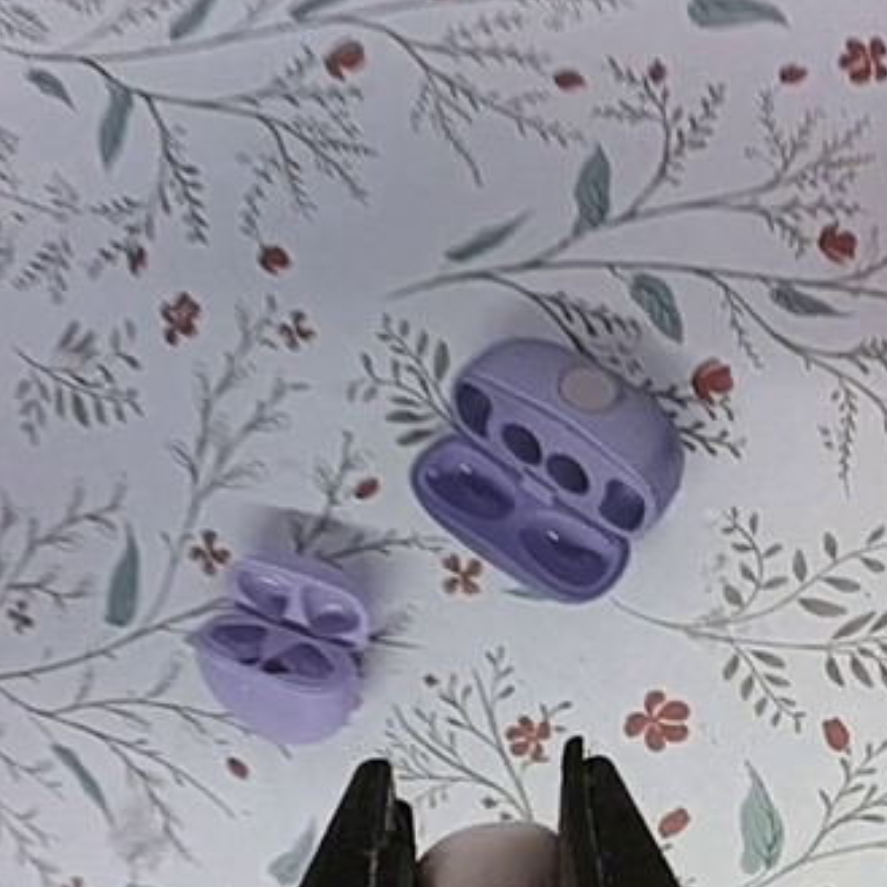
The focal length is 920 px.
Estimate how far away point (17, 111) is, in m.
0.352
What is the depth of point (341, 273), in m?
0.287
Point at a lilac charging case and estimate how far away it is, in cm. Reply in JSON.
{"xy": [559, 467], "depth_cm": 23.0}
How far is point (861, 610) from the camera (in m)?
0.220
